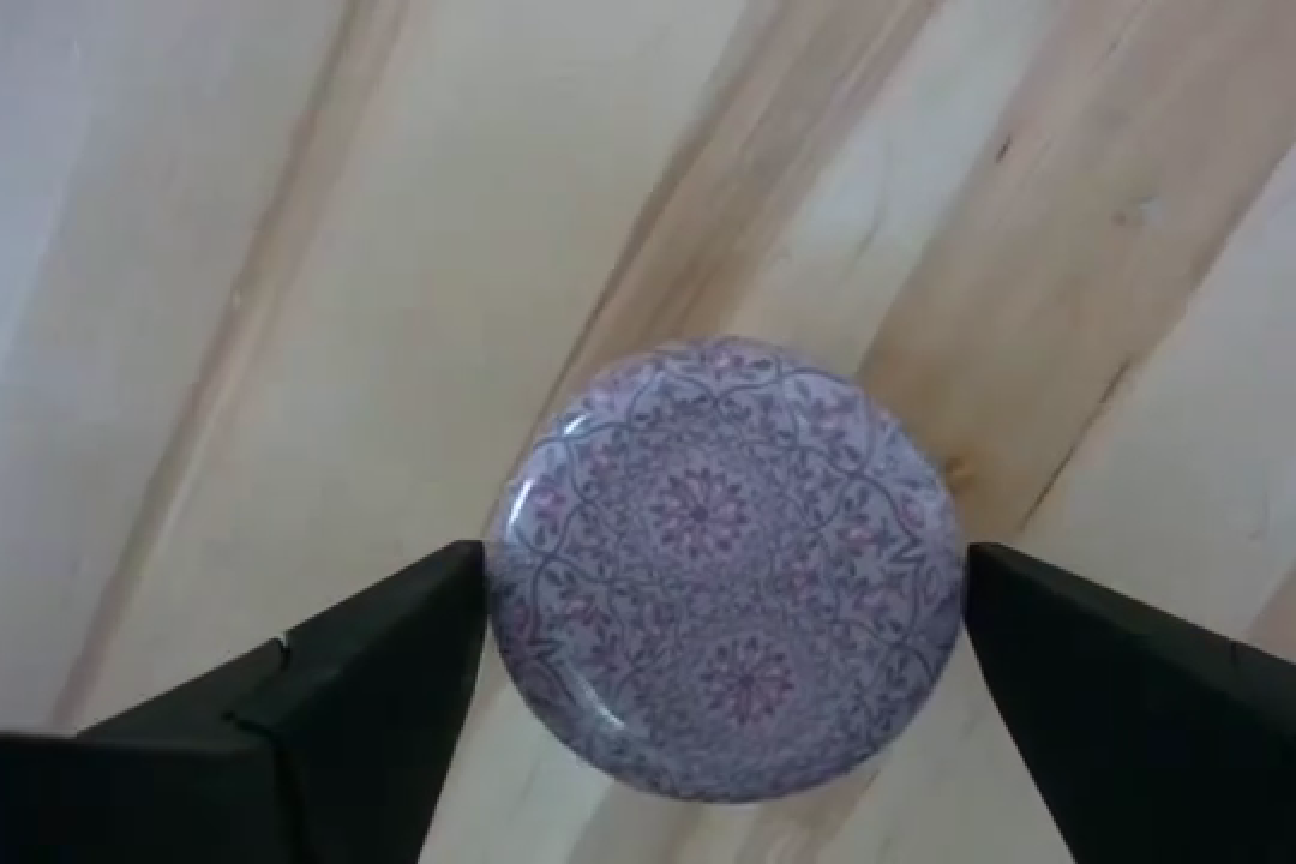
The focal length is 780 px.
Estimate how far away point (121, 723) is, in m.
0.061
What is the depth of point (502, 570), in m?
0.098
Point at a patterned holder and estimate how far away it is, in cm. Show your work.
Pixel: (726, 553)
Edges: (562, 415), (888, 740)
Size in pixels = √((888 - 562)² + (740 - 415)²) = 460 px
True size ≈ 5.9 cm
Distance = focal length × true size / size in pixels = 780 × 5.9 / 460 = 10.0 cm
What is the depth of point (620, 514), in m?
0.094
